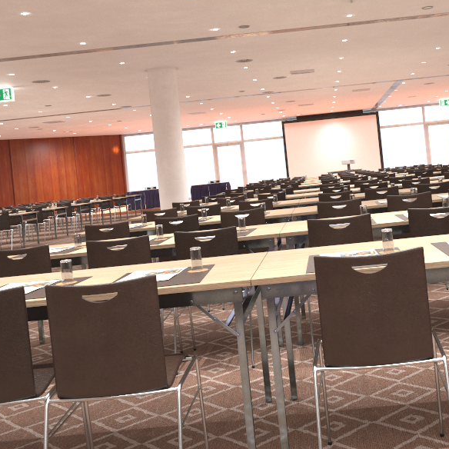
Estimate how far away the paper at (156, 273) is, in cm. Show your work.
Endpoints: (114, 281), (185, 267)
True size ≈ 35.9 cm
Size in pixels = sqrt((185 - 114)^2 + (281 - 267)^2) = 72 px
Focal length ≈ 680 px
Depth = focal length * true size / size in pixels = 680 * 35.9 / 72 = 339.1 cm
